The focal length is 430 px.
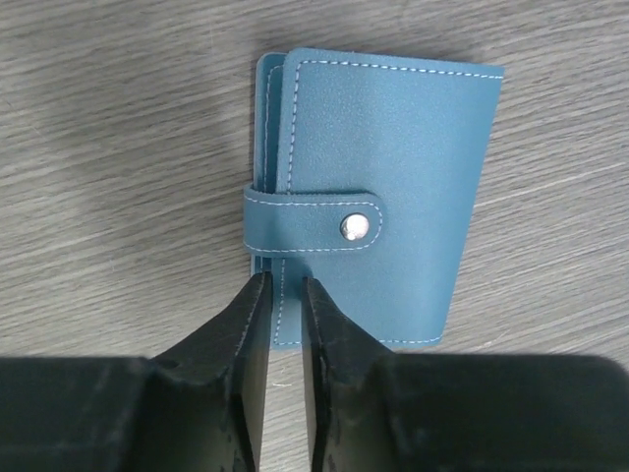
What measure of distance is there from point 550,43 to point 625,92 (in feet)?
0.139

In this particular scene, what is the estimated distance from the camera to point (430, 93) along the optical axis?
0.133 m

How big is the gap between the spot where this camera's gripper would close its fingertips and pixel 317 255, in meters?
0.018

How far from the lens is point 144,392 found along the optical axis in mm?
36

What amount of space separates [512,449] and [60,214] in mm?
147

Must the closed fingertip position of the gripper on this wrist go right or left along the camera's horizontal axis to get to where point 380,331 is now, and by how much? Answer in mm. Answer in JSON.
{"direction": "right", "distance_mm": 36}

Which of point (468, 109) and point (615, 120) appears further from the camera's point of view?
point (615, 120)

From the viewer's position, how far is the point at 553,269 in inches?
7.82

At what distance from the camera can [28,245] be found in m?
0.137

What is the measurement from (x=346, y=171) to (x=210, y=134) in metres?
0.047

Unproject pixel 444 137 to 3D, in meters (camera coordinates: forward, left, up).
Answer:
(0.139, -0.042, 0.032)

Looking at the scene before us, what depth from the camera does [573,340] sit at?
0.219 meters

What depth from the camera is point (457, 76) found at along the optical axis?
0.132 meters

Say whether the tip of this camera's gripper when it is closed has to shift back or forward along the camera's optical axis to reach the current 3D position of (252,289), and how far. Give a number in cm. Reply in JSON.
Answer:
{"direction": "back", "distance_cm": 2.5}

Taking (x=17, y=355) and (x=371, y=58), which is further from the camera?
(x=17, y=355)

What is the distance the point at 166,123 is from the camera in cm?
13.5

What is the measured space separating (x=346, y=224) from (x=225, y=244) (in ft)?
0.152

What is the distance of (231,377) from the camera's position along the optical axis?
6.7 centimetres

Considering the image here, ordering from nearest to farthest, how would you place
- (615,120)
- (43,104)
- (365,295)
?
(43,104), (365,295), (615,120)

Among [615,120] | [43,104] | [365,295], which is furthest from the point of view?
[615,120]

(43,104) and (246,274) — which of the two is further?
(246,274)

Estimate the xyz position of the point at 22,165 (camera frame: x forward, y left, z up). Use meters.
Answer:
(0.128, 0.092, 0.022)

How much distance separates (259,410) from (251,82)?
0.100 metres

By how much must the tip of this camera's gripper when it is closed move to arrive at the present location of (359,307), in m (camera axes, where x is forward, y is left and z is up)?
(0.006, -0.027, -0.008)

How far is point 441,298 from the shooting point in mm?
164

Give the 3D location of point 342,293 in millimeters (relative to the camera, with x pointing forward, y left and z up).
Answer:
(151, -10, -20)

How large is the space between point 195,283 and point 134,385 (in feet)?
0.415
